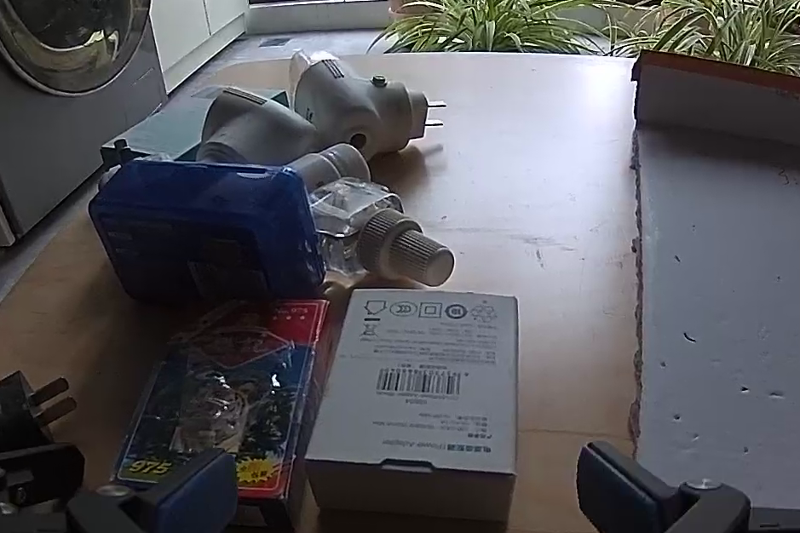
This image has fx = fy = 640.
<question>Out of the white barcode box located at (x=413, y=429) and the cardboard box located at (x=238, y=375), which is closer in?</question>
<answer>The white barcode box</answer>
<question>how wide would u say the white barcode box located at (x=413, y=429) is</question>
<answer>56 millimeters</answer>
<question>how far between the white barcode box located at (x=413, y=429) and the cardboard box located at (x=238, y=375)</question>
<answer>65 millimeters</answer>
